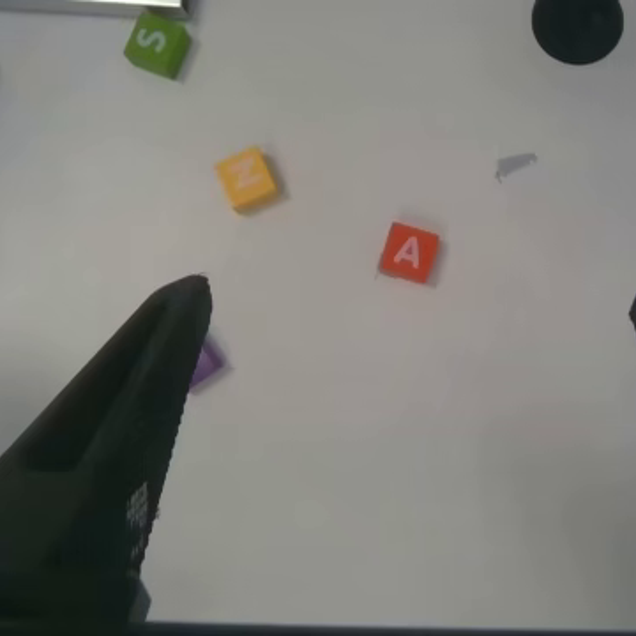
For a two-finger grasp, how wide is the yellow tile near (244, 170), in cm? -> 2.9cm
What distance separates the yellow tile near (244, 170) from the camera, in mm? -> 343mm
